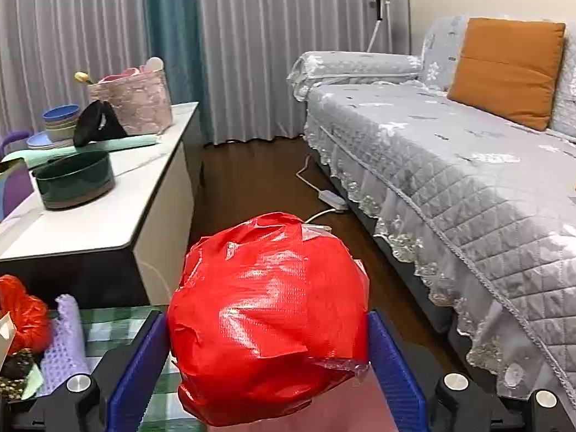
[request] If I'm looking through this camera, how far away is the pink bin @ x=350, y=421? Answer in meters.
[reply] 0.434 m
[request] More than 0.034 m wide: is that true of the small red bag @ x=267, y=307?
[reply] yes
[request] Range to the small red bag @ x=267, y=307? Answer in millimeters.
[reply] 104 mm
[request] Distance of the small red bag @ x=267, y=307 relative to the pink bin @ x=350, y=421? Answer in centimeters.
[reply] 43.5 cm
